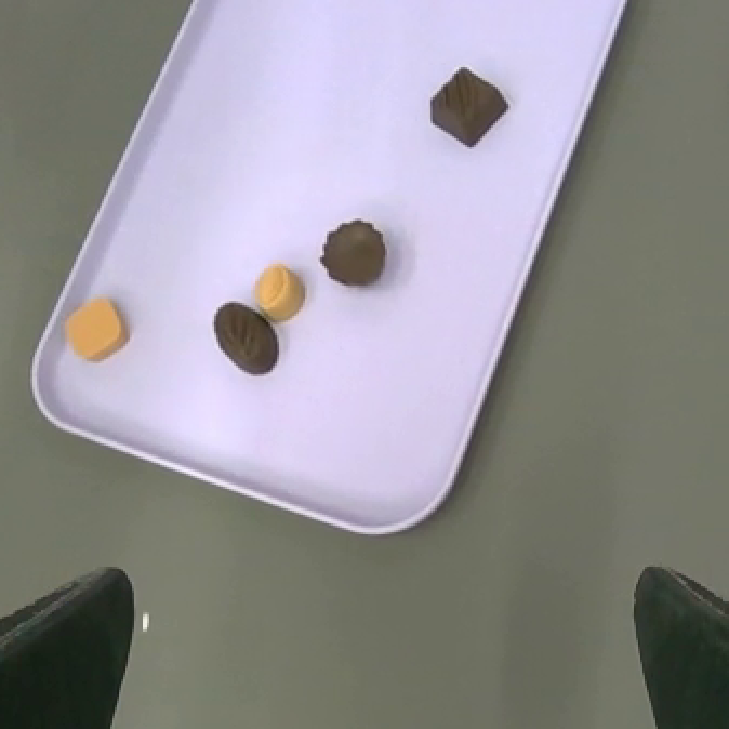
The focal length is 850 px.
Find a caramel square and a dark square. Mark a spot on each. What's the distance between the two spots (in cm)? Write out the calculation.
Caramel square: pixel (96, 329), depth ≈ 41.1 cm
Dark square: pixel (468, 107), depth ≈ 38.1 cm
Difference in the image plane ≈ 20.2 cm
Depth difference = 41.1 - 38.1 = 3.0 cm
Distance = √(difference in the image plane² + depth difference²) = √(20.2² + 3.0²) = 20.4 cm
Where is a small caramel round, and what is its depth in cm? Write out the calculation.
Location: (280, 293)
Edges: (280, 264), (280, 321)
Span in the image = 321 - 264 = 57 px
Actual span ≈ 2.5 cm
Depth = focal length × actual span / span in the image = 850 × 2.5 / 57 = 37.3 cm
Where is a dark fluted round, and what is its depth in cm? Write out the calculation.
Location: (353, 249)
Edges: (353, 221), (353, 286)
Span in the image = 286 - 221 = 65 px
Actual span ≈ 2.8 cm
Depth = focal length × actual span / span in the image = 850 × 2.8 / 65 = 36.6 cm
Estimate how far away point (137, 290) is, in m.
0.421
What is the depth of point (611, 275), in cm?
36.1
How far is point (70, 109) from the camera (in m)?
0.463
